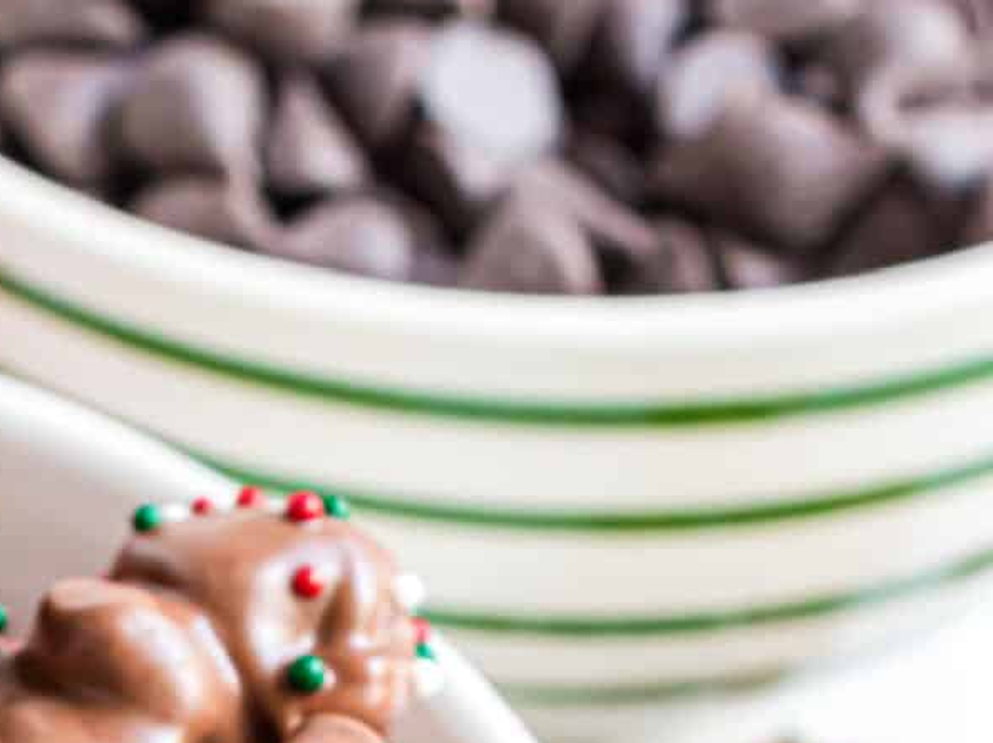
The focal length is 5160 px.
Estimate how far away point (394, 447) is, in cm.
31.9
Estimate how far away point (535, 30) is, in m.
0.357
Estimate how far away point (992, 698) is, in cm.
36.7
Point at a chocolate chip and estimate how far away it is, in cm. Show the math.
Location: (771, 173)
Edges: (650, 166), (879, 176)
Span in the image = sqrt((879 - 650)^2 + (176 - 166)^2) = 229 px
True span ≈ 1.5 cm
Distance from the camera = focal length * true span / span in the image = 5160 * 1.5 / 229 = 33.8 cm
